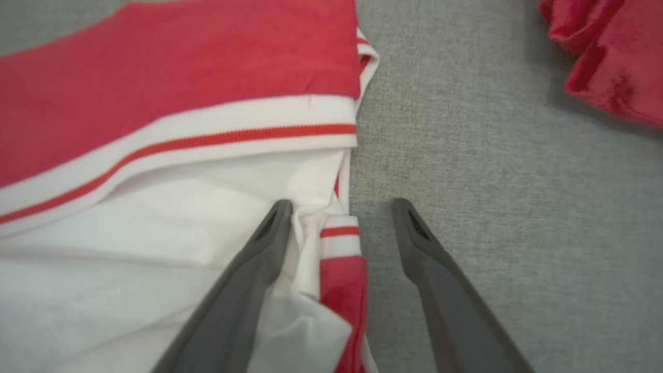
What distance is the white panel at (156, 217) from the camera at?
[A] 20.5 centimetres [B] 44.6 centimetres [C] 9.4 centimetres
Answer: C
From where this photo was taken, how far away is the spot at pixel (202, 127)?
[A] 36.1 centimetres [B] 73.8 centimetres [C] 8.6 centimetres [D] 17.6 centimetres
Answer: C
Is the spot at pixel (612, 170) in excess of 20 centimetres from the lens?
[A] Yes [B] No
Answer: B
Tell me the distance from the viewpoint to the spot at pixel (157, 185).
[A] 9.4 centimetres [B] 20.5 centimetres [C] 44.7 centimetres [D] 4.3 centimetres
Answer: A
